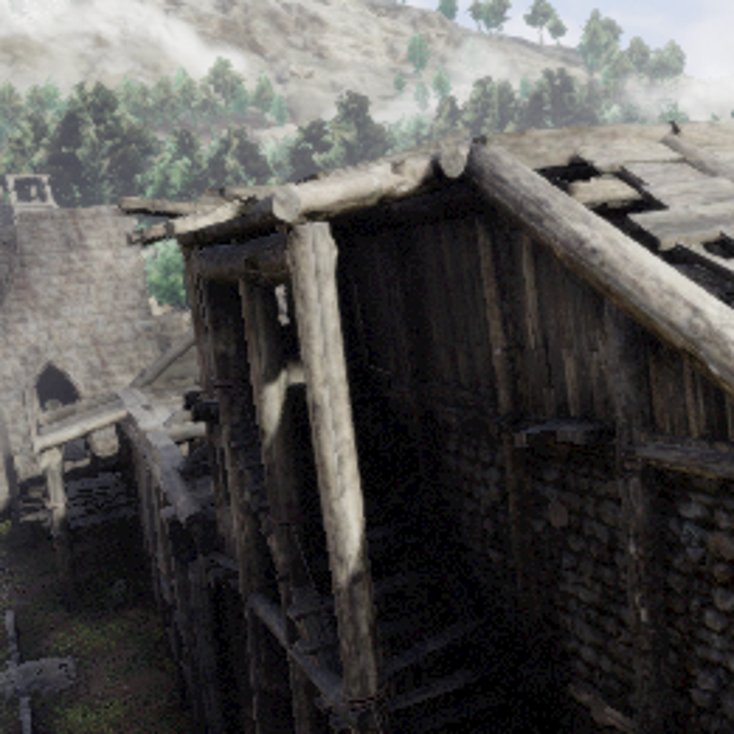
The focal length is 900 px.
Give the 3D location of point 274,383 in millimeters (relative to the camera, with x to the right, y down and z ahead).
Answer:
(-1063, 219, 11761)

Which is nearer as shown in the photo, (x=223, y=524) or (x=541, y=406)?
(x=541, y=406)

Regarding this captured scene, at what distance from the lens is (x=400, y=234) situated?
12311mm

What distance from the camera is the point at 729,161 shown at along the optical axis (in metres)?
10.4

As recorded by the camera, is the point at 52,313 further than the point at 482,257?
Yes

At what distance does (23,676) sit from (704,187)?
20653 mm

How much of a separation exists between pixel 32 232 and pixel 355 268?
26.8 meters

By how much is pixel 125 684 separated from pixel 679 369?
758 inches

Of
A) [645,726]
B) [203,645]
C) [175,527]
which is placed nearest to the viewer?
[645,726]

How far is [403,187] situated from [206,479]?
10.5 metres

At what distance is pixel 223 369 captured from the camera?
45.5 feet

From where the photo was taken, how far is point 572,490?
30.5 feet

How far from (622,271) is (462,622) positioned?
5.79 meters

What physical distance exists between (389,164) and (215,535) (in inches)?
363

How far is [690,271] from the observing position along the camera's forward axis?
7.67m

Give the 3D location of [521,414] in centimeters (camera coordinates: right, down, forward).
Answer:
(176, 53, 994)

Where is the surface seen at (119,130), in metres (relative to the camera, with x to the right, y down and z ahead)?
(-19.58, -19.57, 81.68)

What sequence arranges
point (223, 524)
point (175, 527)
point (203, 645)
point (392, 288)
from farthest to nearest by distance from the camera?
point (175, 527)
point (203, 645)
point (223, 524)
point (392, 288)

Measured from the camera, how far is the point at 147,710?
21636 millimetres

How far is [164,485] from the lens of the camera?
18.6m

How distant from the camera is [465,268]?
35.6ft

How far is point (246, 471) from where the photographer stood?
44.5 feet

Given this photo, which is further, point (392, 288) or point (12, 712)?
point (12, 712)
